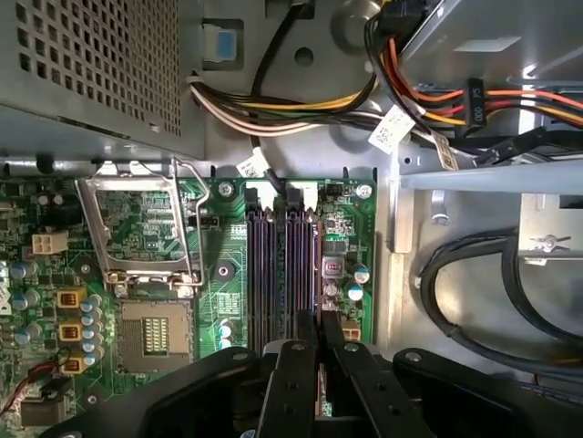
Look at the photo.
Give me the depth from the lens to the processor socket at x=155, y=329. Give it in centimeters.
19.5 centimeters

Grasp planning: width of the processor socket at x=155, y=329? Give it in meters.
0.041 meters

